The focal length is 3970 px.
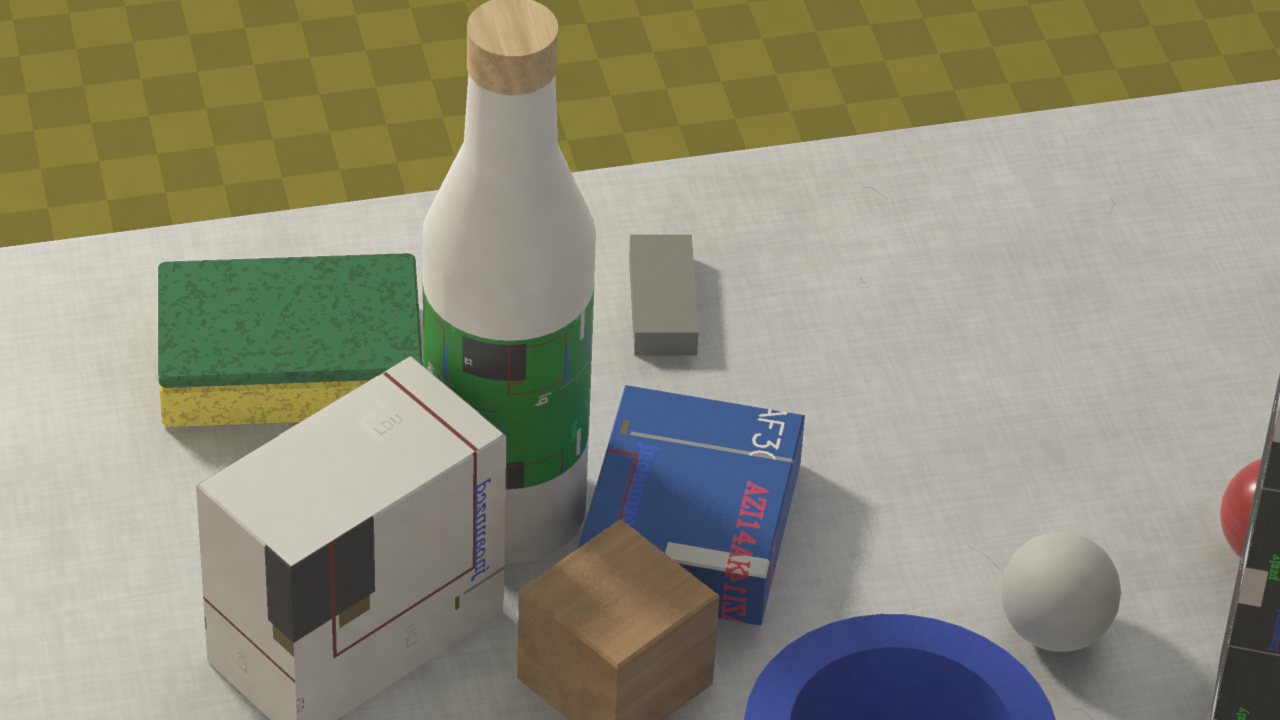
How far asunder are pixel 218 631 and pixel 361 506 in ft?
0.283

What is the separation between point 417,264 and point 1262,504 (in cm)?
40.3

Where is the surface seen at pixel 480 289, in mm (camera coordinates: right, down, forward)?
(-54, -24, 1352)

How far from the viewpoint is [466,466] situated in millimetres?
1360

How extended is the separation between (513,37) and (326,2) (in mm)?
1672

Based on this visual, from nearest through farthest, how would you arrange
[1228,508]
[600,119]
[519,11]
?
[519,11] → [1228,508] → [600,119]

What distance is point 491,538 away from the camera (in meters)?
1.398

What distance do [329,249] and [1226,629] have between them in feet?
1.282

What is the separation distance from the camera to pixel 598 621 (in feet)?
4.480

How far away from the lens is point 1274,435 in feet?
4.164

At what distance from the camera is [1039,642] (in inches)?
55.56

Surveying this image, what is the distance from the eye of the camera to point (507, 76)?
1302 mm

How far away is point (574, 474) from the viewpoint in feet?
4.708

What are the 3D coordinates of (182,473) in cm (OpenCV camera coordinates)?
(-17.0, 4.2, 147.5)

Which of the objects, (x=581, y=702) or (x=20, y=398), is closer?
(x=581, y=702)

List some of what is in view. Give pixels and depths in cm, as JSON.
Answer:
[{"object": "ball", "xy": [1060, 591], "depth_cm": 139.9}, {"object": "box", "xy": [353, 546], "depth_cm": 133.9}]

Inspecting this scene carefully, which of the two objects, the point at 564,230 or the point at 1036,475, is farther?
the point at 1036,475

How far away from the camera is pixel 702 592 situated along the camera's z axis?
1377 mm
